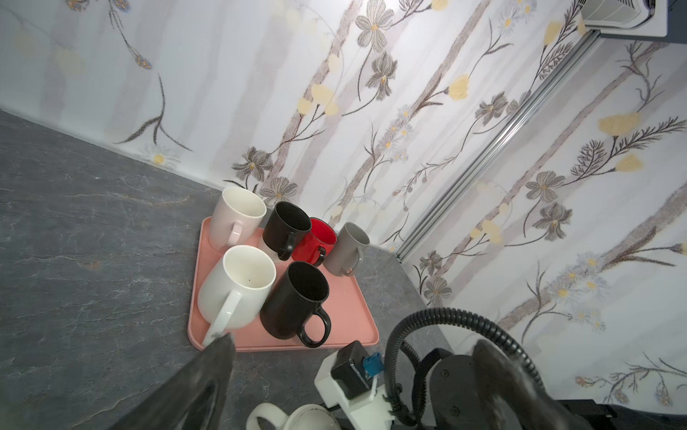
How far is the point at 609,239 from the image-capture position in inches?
23.92

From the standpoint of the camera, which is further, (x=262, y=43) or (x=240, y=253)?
(x=262, y=43)

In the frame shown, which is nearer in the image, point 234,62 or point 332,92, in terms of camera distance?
point 234,62

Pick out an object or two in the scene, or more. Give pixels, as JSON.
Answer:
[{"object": "cream mug", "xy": [297, 418]}]

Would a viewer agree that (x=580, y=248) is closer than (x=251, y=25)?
No

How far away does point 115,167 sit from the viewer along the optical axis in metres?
0.453

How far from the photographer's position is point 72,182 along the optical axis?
381mm

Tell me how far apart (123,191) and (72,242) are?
13.2cm

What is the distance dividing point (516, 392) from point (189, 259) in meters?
0.471

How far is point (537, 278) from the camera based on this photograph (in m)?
0.692

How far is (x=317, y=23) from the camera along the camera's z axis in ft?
1.727

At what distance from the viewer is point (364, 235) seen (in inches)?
25.40

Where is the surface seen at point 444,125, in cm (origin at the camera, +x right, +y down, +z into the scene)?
(31.0, -27.0, 79.8)

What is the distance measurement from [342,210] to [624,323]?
761mm

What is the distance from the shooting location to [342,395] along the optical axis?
0.206 meters

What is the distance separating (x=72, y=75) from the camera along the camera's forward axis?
1.425 ft

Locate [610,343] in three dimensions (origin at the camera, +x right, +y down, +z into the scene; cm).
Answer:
(60.2, 28.5, 55.6)

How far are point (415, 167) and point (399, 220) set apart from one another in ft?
0.722
